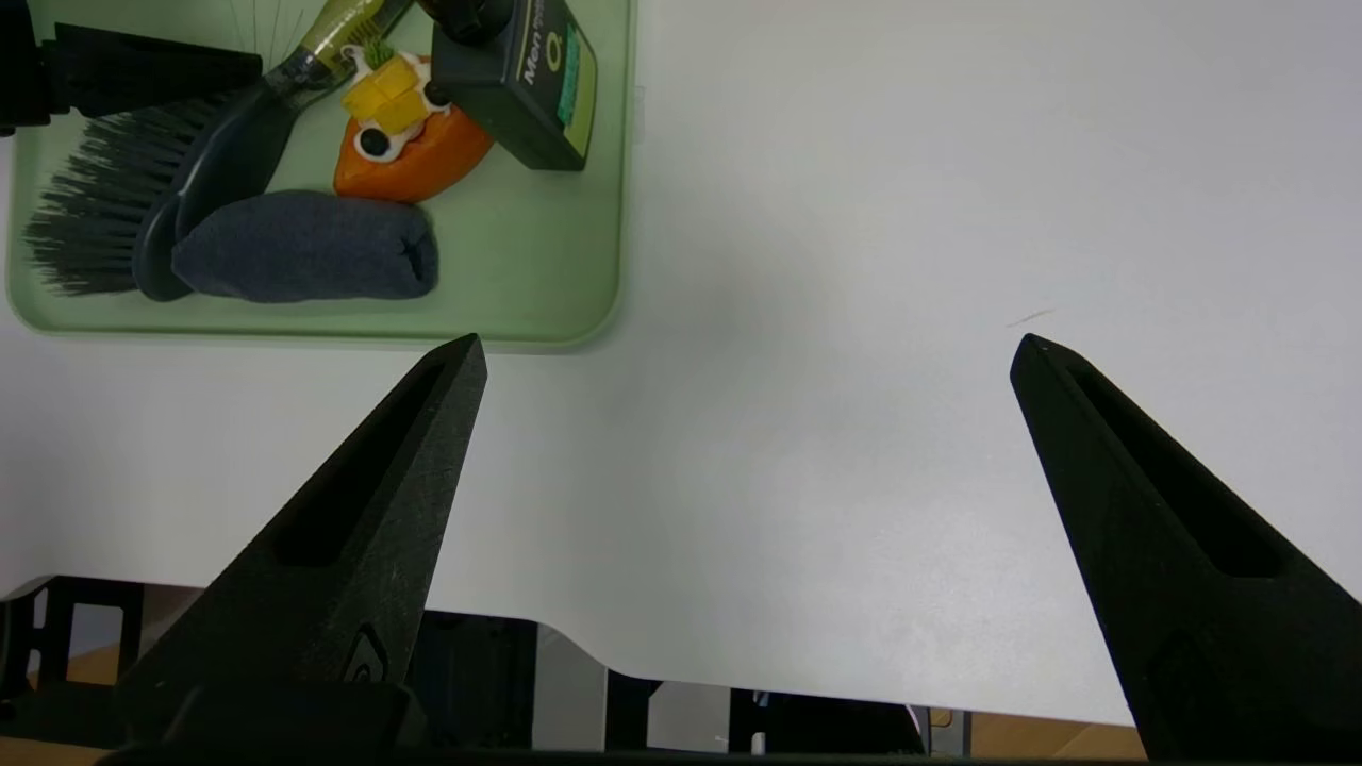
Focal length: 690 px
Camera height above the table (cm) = 35
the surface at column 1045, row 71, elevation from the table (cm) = 0
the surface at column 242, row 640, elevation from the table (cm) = 29
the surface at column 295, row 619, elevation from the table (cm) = 29
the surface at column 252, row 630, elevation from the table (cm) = 29
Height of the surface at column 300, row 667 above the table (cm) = 29
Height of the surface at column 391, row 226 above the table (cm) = 4
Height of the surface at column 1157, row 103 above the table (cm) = 0
